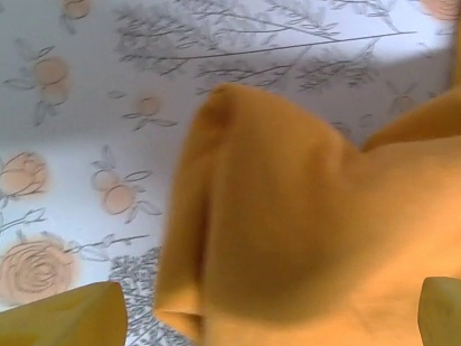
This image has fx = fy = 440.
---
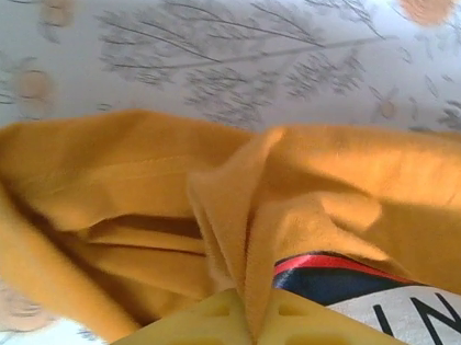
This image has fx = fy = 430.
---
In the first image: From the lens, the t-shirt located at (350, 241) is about 12.7 cm away.
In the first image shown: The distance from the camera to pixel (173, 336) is 19.6 cm.
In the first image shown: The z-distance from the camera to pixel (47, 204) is 18.6 cm.
